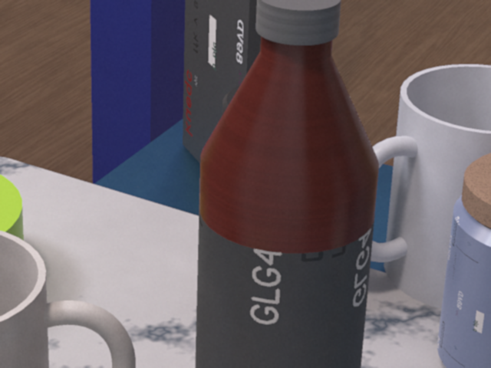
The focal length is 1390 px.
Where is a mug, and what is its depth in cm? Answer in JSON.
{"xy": [431, 172], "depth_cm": 68.9}
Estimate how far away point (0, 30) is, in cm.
279.0
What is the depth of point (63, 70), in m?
2.615
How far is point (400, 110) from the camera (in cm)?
70.6
